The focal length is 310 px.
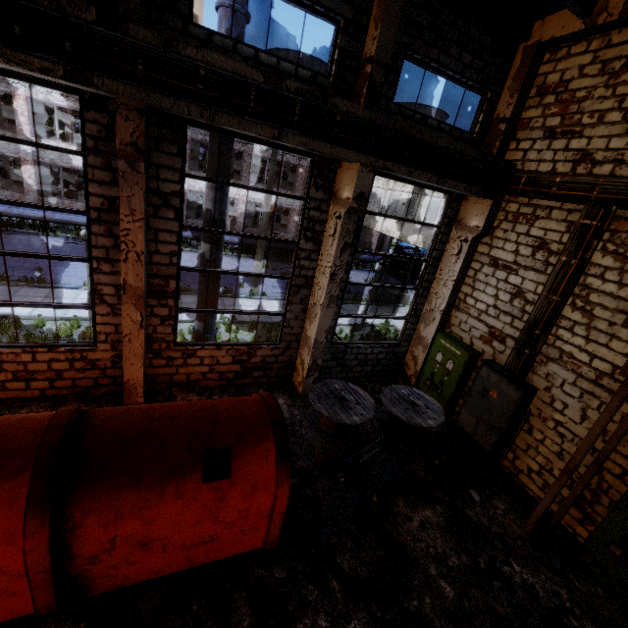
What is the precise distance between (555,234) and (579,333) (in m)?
2.40

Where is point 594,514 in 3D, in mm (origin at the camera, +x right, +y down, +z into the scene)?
(5963, 4271, 6684)

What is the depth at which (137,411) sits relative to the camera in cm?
482

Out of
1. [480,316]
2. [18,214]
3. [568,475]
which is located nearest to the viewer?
[568,475]

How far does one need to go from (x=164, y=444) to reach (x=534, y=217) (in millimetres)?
9515

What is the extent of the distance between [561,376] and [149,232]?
985cm

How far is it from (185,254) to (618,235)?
22087mm

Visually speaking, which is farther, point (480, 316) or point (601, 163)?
point (480, 316)

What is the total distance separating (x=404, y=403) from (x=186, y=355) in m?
5.71

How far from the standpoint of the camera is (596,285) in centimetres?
678

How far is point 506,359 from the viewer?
8.43 meters

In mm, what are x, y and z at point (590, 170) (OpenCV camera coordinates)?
(6110, -3180, 6945)

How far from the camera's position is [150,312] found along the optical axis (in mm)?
7445

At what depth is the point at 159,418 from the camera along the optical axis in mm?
4738

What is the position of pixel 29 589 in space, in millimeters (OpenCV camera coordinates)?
(-3449, 3342, 3812)

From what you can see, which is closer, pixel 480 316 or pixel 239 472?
pixel 239 472

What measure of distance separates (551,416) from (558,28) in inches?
355

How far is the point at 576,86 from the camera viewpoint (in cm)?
723

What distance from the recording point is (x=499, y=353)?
342 inches

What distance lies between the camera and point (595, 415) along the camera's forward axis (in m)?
6.72

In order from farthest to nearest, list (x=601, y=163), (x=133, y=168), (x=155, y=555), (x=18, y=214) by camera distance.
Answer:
1. (x=18, y=214)
2. (x=601, y=163)
3. (x=133, y=168)
4. (x=155, y=555)

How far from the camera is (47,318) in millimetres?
11102
